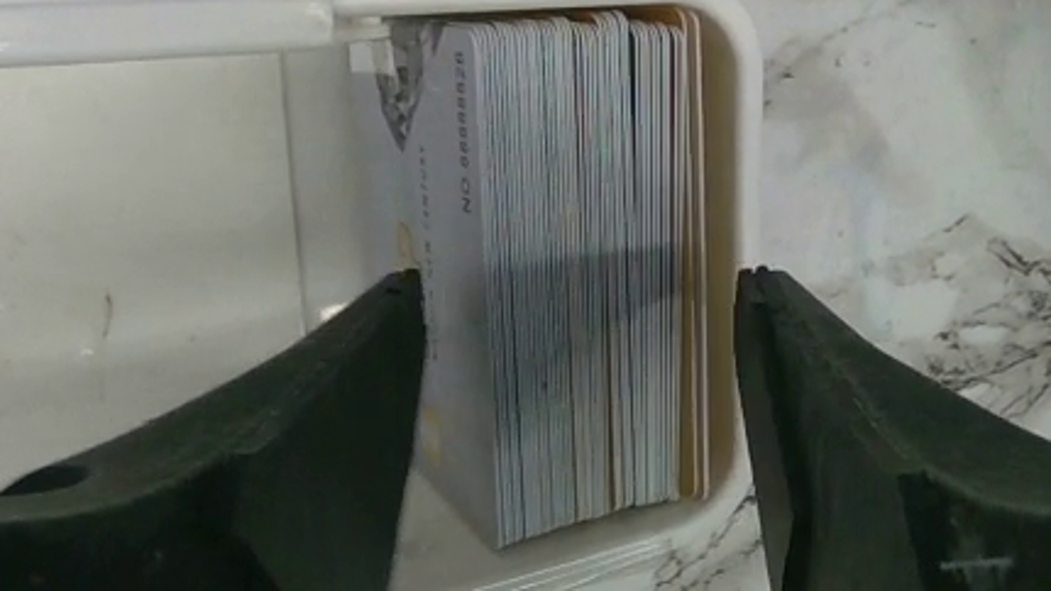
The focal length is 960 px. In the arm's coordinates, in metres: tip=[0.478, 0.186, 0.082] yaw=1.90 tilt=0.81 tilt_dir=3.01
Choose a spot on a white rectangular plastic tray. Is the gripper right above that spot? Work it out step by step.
White rectangular plastic tray: at (106, 186)
Where the gripper would land: (588, 296)
Gap right in the picture ≈ -0.069 m
Gap up in the picture ≈ 0.015 m
Picture right, in the arm's axes = (cos(yaw), sin(yaw)) = (cos(1.90), sin(1.90)) = (-0.323, 0.946)
Picture up, in the arm's axes = (-sin(yaw), cos(yaw)) = (-0.946, -0.323)
Move = gap right · picture right + gap up · picture up = -0.069 · (-0.323, 0.946) + 0.015 · (-0.946, -0.323) = (0.008, -0.070) m
Goal = tip + move = (0.478, 0.186) + (0.008, -0.070) = (0.486, 0.116) m
Distance to move = √(0.008² + (-0.070)²) = 0.070 m
Lined up (within 0.02 m)? 0.070 ≥ 0.02, so no
